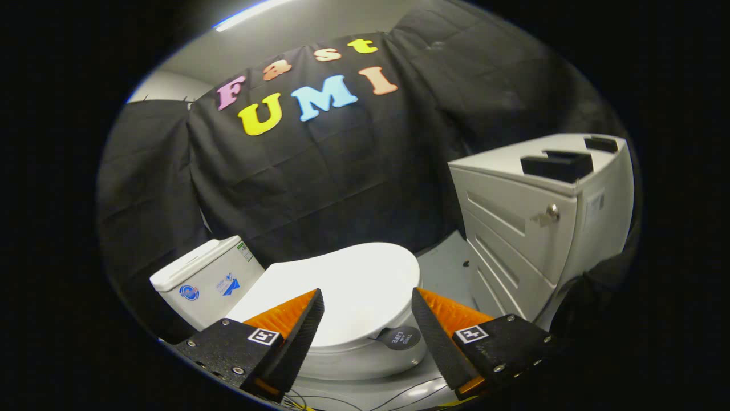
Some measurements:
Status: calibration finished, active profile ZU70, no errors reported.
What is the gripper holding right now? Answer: Nothing, its jaws are open
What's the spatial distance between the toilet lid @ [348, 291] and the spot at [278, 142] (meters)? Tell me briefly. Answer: About 0.993m apart.
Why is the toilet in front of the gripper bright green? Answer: It isn't green; it's white
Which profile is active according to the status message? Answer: ZU70
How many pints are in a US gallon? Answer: 8 pints
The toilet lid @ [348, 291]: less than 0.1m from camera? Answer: No
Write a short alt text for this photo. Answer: A fisheye view past two gripper fingers shows a bathroom-like setup against a dark cloth backdrop.
